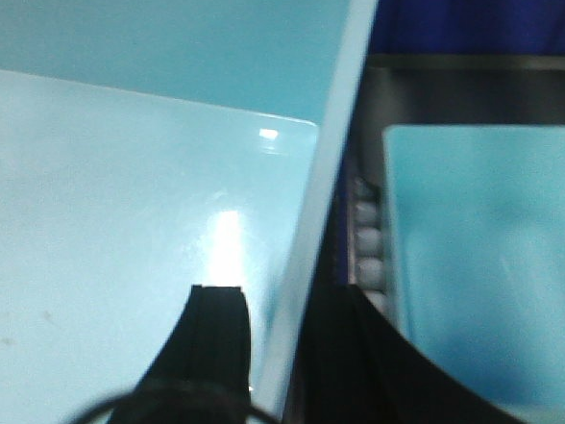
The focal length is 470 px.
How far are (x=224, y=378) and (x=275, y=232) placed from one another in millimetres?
122

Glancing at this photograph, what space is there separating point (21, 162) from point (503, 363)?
342mm

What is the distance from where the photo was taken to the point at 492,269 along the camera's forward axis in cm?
39.9

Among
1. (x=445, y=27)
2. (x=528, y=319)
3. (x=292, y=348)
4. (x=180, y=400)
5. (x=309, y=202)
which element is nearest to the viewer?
(x=180, y=400)

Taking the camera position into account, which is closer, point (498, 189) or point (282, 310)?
point (282, 310)

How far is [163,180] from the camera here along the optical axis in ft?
0.65

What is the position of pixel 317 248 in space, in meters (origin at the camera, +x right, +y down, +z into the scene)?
(0.010, 0.010, 0.130)

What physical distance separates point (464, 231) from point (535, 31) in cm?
29.2

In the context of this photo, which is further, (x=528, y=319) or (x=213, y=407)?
(x=528, y=319)

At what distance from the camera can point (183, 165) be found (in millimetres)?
200

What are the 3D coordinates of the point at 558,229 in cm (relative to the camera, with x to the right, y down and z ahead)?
(23.3, 1.4, 41.0)

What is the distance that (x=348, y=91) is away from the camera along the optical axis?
0.15m

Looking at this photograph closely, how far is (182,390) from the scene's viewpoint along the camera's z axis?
75 mm

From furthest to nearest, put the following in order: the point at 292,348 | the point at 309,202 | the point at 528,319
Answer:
the point at 528,319, the point at 309,202, the point at 292,348

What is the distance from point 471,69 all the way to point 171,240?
510 mm

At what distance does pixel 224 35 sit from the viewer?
0.683ft

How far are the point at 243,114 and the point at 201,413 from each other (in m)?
0.15

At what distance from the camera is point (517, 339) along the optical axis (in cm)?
36.8

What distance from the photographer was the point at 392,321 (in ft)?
1.17

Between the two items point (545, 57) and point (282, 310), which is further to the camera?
point (545, 57)

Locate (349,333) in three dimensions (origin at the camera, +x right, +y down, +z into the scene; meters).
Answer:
(0.013, 0.023, 0.092)

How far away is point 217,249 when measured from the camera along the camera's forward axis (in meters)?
0.19
